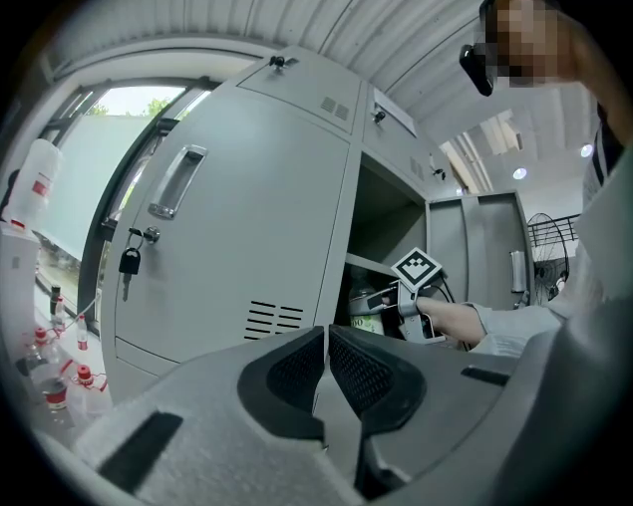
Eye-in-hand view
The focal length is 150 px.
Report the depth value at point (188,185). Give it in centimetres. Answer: roughly 14.7 cm
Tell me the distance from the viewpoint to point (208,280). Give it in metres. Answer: roughly 0.149 m
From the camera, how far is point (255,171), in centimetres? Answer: roughly 18.3 cm
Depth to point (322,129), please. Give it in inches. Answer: roughly 9.4 in
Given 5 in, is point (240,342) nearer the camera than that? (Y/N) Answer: N
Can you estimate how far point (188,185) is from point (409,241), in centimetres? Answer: roughly 51.2 cm
